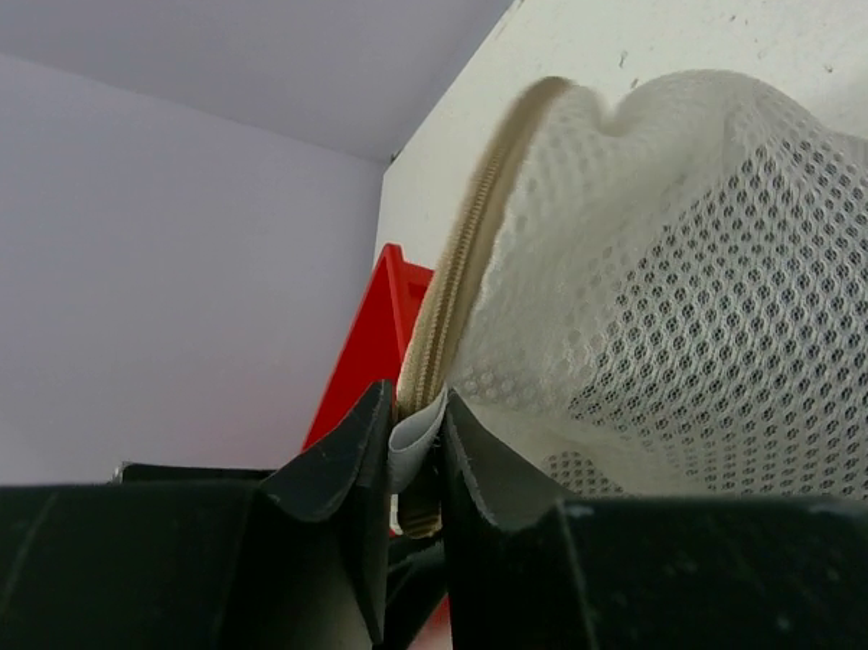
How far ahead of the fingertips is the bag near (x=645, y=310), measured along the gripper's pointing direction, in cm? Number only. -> 1.3
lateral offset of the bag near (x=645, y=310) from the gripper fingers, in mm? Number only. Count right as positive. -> 61
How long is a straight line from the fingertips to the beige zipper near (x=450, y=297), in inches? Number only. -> 1.2
